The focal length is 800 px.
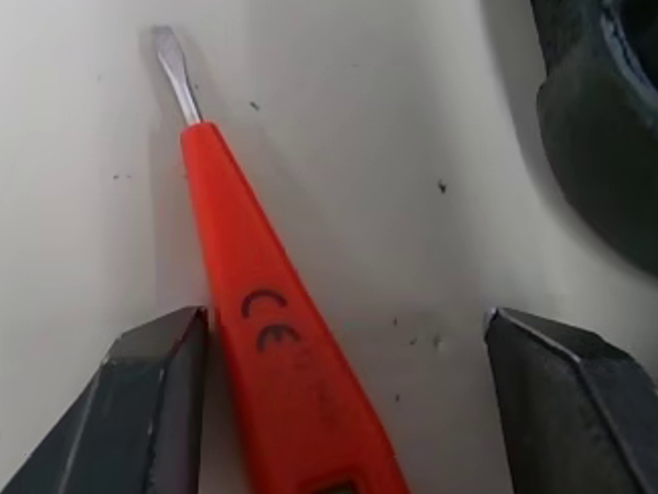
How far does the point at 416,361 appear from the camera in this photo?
10.2 cm

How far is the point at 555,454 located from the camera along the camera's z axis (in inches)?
3.27

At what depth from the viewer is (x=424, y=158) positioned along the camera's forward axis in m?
0.111

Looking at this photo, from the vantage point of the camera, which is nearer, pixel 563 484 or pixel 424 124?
pixel 563 484

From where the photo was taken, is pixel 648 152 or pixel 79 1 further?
pixel 79 1

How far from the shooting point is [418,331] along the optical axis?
10.3 centimetres

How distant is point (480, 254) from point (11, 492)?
0.066 metres

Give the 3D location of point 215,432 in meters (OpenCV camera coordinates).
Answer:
(-0.014, 0.023, 0.098)

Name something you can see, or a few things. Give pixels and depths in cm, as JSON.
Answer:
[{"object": "small orange tester screwdriver", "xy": [318, 454], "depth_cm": 8.5}]

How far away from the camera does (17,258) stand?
10.1 cm

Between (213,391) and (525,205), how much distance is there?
4.9 cm

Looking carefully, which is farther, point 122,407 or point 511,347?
point 511,347

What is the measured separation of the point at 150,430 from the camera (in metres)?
0.071

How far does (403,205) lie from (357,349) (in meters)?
0.021

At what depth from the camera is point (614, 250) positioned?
111mm

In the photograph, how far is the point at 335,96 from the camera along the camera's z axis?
0.113 m

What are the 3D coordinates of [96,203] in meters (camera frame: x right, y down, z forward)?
(-0.031, -0.006, 0.104)
